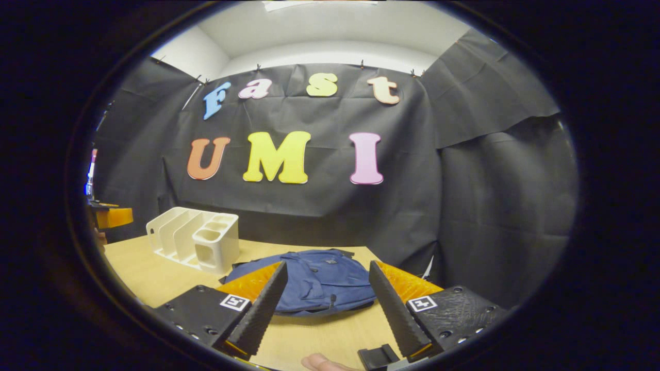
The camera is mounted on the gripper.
i need the depth for the surface at (x=343, y=126)
Give it in m.

It's roughly 0.828 m from the lens.

If I'm looking through this camera, how far away is the surface at (x=423, y=257)? Give it in m.

It's 0.786 m away.

How far does the surface at (x=254, y=215) lie from the point of view of this shot? Give it in m.

Somewhere near 0.798 m.

Could you estimate how far the surface at (x=419, y=119) is from the camera? Give it in m.

0.766 m or so.

how far apart the surface at (x=329, y=213) and the surface at (x=408, y=139)
Give it in m.

I'd say 0.618 m.

Ranking the surface at (x=408, y=139) and the surface at (x=243, y=251) by distance from the camera, which comes out farther?

The surface at (x=408, y=139) is the more distant one.

From the surface at (x=243, y=251), how far is the surface at (x=419, y=119)? Give it in m.

Looks like 1.202 m.

